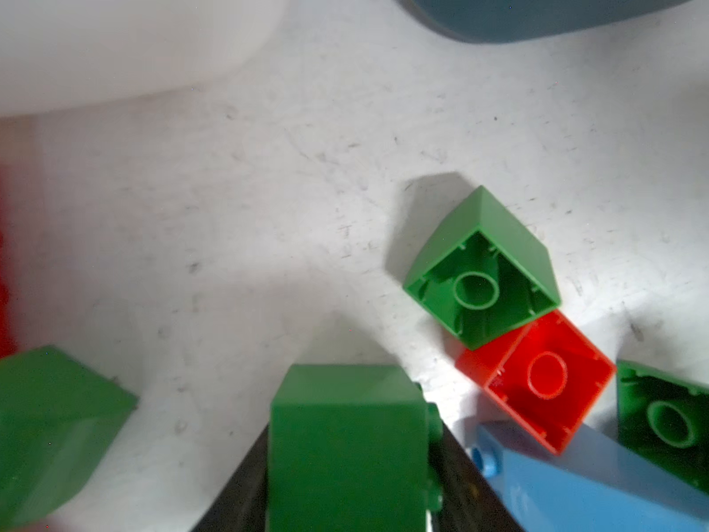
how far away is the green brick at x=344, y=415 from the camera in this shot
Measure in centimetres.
7.2 centimetres
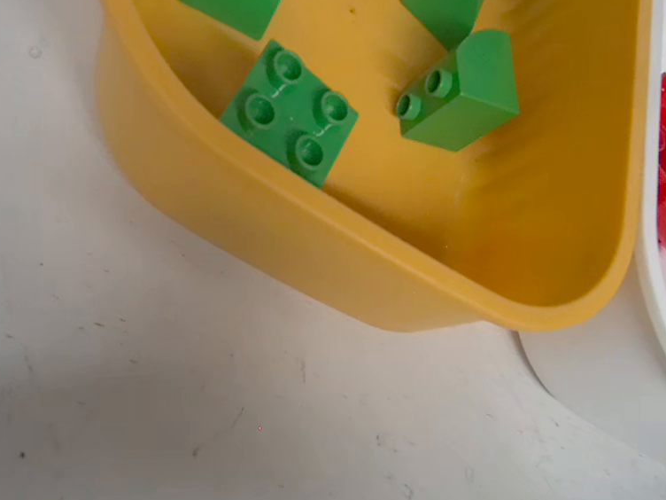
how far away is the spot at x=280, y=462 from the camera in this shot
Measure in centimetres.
17.6 centimetres
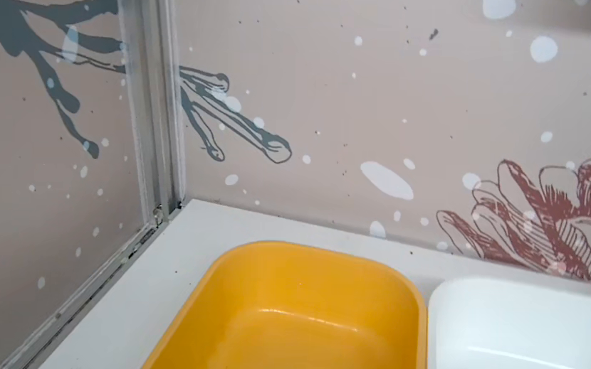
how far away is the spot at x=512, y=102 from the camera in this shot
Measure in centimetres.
47.2 centimetres
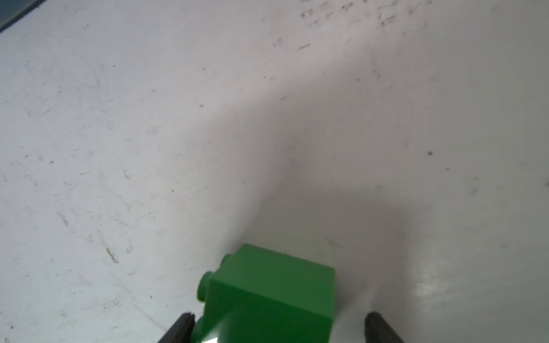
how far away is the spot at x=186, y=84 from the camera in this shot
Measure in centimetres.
10.9 centimetres
